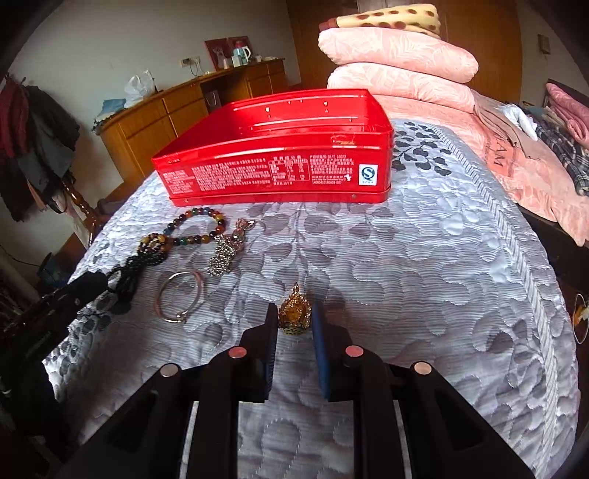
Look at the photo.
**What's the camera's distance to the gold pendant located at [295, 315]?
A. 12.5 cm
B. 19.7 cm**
A

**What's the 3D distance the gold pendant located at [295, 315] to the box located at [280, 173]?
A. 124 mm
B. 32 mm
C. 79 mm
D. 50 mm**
A

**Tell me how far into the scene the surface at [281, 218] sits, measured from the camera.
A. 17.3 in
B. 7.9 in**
B

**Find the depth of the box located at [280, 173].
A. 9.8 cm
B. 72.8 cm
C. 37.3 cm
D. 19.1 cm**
D

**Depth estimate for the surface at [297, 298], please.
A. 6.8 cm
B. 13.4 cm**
B

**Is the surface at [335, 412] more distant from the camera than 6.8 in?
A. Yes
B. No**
B

